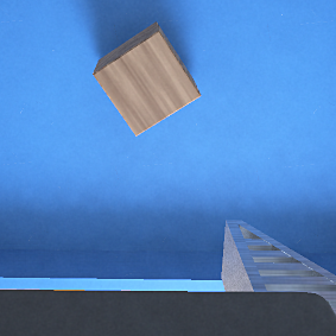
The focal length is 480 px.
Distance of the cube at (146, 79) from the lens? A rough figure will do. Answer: 22 centimeters.
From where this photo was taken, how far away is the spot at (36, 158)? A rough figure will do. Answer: 27 centimeters.
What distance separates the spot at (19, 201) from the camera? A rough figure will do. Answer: 29 centimeters.
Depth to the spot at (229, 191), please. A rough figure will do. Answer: 29 centimeters.
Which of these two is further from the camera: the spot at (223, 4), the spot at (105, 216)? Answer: The spot at (105, 216).
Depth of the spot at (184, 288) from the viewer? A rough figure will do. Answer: 28 centimeters.
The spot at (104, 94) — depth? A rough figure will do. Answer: 26 centimeters.
